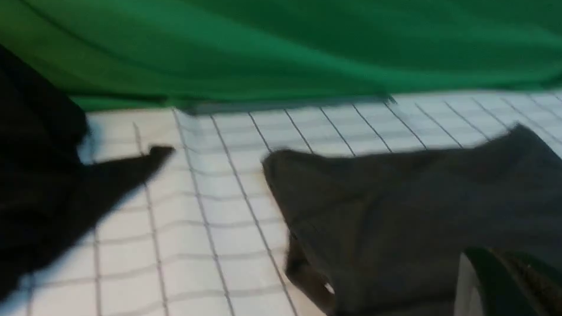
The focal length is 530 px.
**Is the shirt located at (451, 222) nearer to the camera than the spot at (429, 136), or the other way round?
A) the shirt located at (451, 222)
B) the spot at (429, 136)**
A

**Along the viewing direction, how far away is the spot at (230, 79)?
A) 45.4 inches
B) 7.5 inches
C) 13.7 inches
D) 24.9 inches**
D

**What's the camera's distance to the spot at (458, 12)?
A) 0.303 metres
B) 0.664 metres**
B

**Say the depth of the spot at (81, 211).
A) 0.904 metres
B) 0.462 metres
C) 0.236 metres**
B

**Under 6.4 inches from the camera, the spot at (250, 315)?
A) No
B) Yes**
A

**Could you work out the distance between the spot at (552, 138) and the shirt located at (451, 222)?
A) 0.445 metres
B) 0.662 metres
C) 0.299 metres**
C

